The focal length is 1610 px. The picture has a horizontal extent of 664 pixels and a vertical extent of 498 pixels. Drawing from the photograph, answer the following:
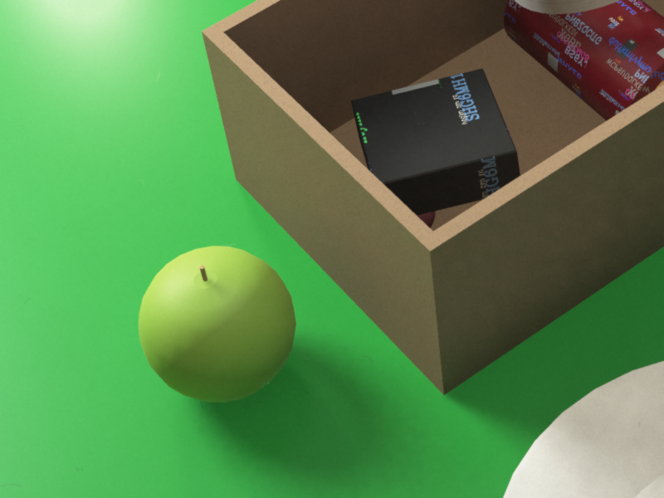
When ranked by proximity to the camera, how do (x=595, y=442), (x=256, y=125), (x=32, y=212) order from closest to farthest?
(x=595, y=442), (x=256, y=125), (x=32, y=212)

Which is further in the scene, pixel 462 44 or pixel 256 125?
pixel 462 44

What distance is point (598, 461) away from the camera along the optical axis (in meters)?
0.795

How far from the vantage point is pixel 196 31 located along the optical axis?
1.041 metres

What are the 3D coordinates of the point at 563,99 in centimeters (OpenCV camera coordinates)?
(13.9, -9.0, 96.4)

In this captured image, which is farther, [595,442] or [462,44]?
[462,44]

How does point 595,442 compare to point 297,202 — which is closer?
point 595,442

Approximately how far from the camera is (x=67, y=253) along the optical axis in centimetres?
93.3

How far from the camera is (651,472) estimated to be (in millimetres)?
794

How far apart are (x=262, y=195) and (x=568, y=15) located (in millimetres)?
201

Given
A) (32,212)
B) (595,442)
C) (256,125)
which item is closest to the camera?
(595,442)

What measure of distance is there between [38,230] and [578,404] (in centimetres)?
33.9

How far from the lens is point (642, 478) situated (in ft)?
2.600

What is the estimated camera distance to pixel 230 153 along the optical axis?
93.7 cm

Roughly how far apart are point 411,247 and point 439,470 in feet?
0.402

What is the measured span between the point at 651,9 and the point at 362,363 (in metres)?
0.257

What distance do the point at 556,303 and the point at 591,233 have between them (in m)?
0.046

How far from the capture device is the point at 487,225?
0.766 meters

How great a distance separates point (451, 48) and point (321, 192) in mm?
196

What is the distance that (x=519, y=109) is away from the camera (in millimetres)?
962

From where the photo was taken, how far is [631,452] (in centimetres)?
79.8

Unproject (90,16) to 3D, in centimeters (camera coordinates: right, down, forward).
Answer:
(-15.9, -15.4, 106.2)

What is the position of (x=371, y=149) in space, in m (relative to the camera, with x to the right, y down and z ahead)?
(0.021, -0.053, 0.864)
